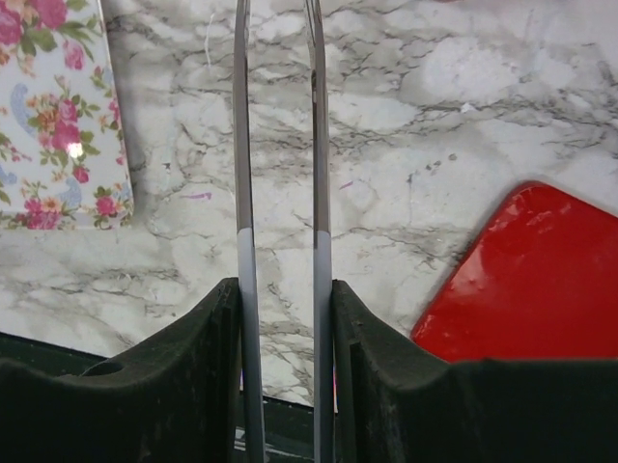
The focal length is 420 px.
Measured sideways from the fingers, the position of the pink floral tray near (9,156) is 23.4 cm left.
With respect to the gripper tips, the lateral displacement of the red lid near (569,286) is 23.3 cm right.
The along-axis distance from the fingertips to the pink floral tray near (9,156) works out to 18.5 cm.
By my estimate, the red lid near (569,286) is 35.5 cm from the camera.
